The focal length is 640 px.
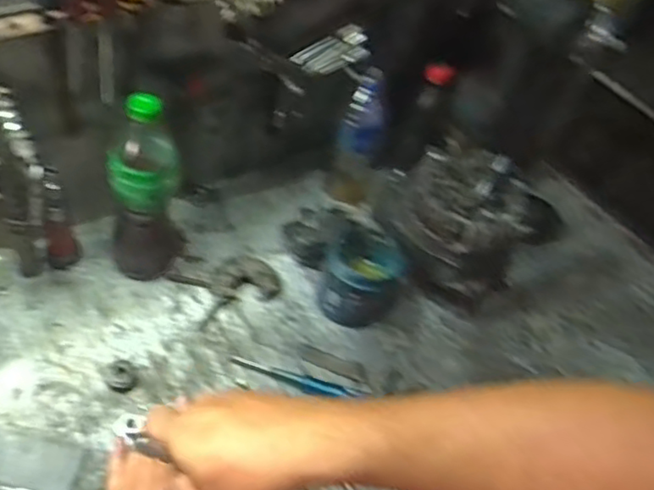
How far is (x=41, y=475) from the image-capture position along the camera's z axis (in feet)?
2.091

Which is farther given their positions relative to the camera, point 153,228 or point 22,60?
point 153,228

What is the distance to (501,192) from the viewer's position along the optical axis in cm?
89.1

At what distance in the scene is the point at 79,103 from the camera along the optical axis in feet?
2.349

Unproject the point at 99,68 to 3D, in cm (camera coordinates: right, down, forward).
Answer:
(-25.3, -19.7, 69.1)

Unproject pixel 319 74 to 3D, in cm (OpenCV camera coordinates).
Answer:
(-1.4, -22.0, 85.7)

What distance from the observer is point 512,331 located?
0.957 m

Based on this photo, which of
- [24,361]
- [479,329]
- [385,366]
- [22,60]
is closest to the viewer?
[22,60]

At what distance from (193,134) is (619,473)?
0.676 meters

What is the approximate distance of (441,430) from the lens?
0.413 meters

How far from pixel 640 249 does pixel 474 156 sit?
386mm

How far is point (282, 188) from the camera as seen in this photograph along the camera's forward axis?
1.051 meters

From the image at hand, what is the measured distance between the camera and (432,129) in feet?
3.482

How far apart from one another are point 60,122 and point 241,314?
34.0cm

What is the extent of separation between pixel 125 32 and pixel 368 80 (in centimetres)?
34.8

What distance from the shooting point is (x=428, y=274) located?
0.958 metres

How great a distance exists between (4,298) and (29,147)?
0.278 meters

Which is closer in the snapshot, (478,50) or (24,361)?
(24,361)

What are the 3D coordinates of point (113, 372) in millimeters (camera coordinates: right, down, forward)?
(-260, 156, 748)

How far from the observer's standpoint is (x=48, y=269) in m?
0.834

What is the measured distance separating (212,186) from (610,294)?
0.604 meters

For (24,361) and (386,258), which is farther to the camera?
(386,258)

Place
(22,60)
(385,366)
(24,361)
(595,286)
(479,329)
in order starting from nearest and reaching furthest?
(22,60), (24,361), (385,366), (479,329), (595,286)
